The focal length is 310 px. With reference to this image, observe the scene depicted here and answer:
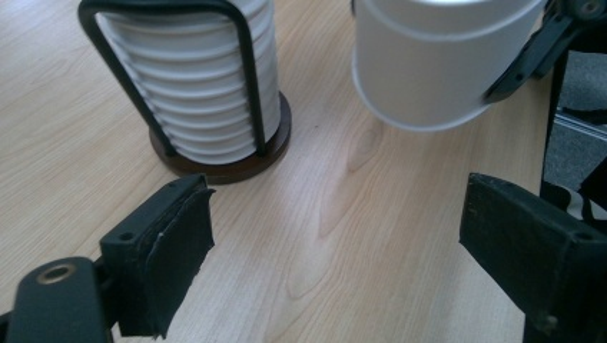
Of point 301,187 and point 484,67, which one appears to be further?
point 301,187

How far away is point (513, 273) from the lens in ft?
0.252

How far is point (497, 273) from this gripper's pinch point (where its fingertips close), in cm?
5.6

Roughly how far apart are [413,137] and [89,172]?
24.6cm

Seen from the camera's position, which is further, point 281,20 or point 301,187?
point 281,20

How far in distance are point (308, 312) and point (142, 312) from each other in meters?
0.130

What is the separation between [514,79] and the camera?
15.5 cm

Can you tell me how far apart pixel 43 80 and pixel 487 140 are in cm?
37.9

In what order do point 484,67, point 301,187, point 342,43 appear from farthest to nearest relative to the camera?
point 342,43
point 301,187
point 484,67

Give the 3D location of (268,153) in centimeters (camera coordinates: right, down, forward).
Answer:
(-2.5, -1.3, 22.5)

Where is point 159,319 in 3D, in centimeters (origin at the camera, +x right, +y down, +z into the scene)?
(-3.2, 3.3, 6.8)

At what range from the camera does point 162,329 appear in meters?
0.069

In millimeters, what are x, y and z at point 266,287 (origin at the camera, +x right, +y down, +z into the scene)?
(-22, 70, 186)

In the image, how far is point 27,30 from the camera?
30.1 centimetres

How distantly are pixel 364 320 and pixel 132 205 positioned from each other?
0.167 metres

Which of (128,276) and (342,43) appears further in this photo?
(342,43)

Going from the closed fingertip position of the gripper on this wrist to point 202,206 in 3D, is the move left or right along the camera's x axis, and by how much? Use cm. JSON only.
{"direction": "left", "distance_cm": 3.9}

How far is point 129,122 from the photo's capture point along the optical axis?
247 millimetres

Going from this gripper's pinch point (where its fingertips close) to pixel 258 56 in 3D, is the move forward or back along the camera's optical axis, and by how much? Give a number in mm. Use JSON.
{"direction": "forward", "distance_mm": 52}

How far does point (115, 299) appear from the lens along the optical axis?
0.210ft

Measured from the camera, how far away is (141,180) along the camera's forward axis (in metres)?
0.220

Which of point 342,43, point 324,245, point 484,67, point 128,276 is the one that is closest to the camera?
point 128,276

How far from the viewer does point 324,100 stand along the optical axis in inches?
10.62

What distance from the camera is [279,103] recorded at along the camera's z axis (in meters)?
0.249

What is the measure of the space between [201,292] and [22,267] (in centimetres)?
10.9

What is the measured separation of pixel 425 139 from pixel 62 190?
0.271 metres

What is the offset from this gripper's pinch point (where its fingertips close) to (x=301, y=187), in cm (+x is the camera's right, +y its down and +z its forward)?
(-1.1, 0.4, 10.9)
